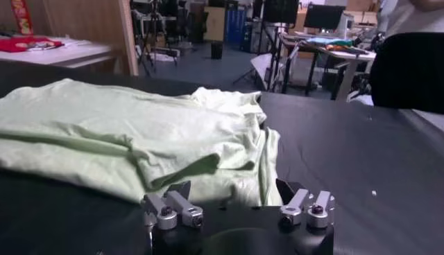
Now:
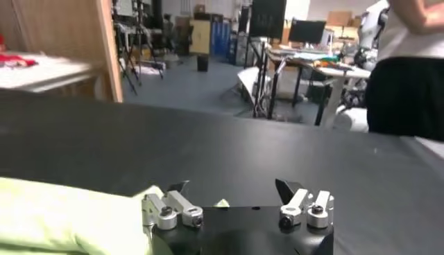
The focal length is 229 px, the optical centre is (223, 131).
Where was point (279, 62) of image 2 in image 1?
[293, 46]
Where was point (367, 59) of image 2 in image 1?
hidden
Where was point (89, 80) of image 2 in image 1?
[109, 61]
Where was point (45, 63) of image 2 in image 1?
[70, 44]
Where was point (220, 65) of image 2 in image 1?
[235, 53]
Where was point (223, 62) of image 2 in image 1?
[237, 49]
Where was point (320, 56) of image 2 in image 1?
[333, 40]
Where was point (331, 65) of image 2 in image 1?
[345, 49]
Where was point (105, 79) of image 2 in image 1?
[123, 61]
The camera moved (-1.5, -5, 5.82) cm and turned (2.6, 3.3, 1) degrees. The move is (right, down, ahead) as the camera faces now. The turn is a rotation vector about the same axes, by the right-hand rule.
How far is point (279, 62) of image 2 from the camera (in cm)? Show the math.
In image 1: (293, 46)
Lens distortion: small
Corrected for the turn = (293, 46) rotated by (-2.6, -3.3, -1) degrees = (276, 58)
Disparity in y = 58 − 62 = -4 px, too small to triangulate
Depth by eye ≈ 208.6 cm
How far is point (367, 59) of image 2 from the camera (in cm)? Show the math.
In image 1: hidden, so can't triangulate
Depth by eye ≈ 213.0 cm
